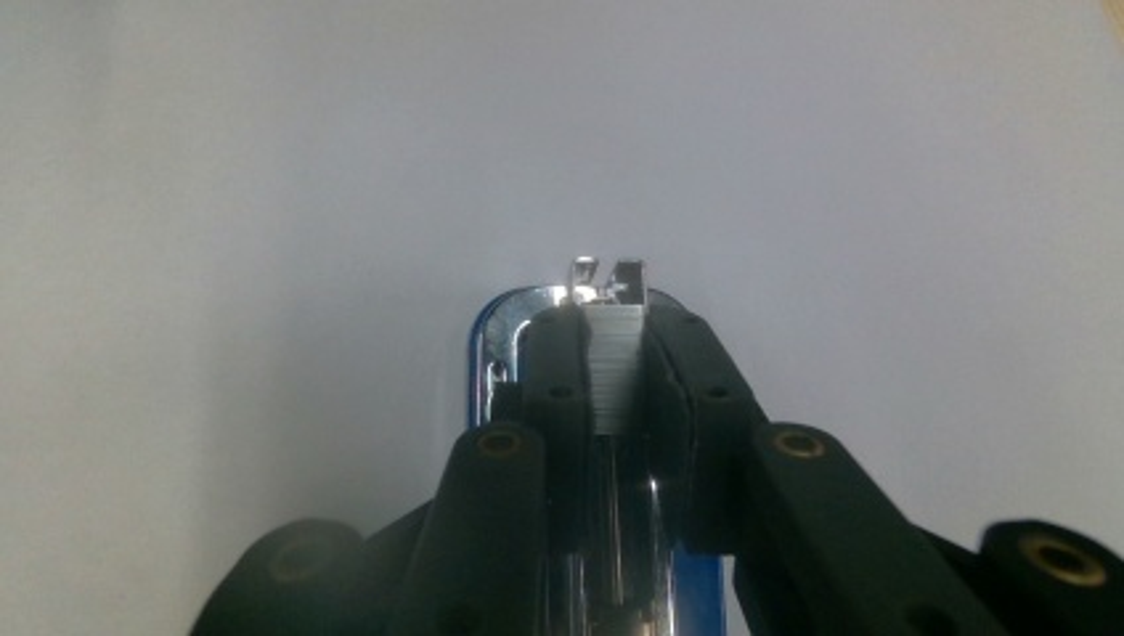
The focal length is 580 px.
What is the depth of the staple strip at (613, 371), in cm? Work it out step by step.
Actual size: about 2.0 cm
Edge pixels: (613, 306), (613, 433)
Size in pixels = 433 - 306 = 127 px
Depth = focal length * actual size / size in pixels = 580 * 2.0 / 127 = 9.1 cm
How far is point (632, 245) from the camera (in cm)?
16.2
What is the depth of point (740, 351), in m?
0.154
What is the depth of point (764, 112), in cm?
18.1
